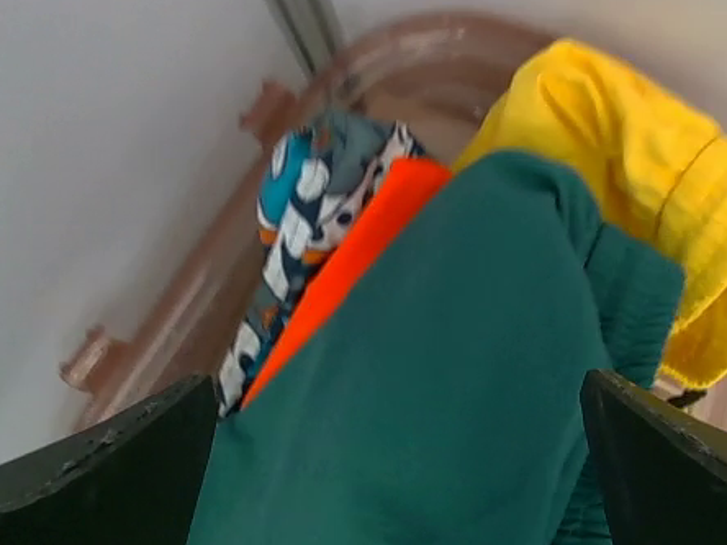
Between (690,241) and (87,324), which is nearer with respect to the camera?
(690,241)

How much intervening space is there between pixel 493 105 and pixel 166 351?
0.239 m

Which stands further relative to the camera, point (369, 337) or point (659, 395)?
point (659, 395)

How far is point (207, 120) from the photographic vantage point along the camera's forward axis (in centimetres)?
41.5

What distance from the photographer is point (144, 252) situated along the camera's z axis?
0.407 metres

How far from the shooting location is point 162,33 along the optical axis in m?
0.357

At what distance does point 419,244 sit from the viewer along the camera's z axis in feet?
0.977

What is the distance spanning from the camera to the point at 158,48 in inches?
14.12

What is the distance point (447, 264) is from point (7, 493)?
0.222 meters

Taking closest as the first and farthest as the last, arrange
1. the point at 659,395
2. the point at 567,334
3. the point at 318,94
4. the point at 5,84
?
1. the point at 567,334
2. the point at 5,84
3. the point at 659,395
4. the point at 318,94

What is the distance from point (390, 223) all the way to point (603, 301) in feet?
0.406

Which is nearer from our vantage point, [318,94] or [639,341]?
[639,341]

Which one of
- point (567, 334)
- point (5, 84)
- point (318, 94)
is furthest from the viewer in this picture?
point (318, 94)

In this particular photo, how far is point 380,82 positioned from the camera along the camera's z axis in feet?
1.336

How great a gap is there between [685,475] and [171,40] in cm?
35.3

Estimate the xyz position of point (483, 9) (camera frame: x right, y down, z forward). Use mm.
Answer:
(70, -152, 368)

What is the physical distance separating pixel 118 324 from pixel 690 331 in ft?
1.102

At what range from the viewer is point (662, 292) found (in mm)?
277

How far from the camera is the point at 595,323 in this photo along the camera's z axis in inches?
9.99

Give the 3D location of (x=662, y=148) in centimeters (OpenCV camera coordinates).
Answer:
(14.6, -6.1, 30.3)

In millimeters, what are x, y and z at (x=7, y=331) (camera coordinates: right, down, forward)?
(-183, 31, 336)

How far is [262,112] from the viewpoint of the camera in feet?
1.225

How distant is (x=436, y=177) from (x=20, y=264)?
8.61 inches
